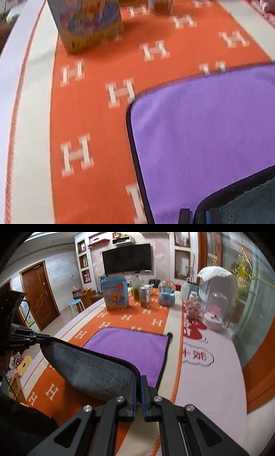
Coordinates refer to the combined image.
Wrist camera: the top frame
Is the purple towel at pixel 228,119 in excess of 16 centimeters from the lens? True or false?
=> true
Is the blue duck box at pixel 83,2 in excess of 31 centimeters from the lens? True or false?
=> true
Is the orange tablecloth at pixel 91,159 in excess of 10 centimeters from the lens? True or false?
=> true
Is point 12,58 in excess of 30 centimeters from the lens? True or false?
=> true
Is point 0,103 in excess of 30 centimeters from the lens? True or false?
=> true
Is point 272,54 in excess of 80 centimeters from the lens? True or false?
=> false
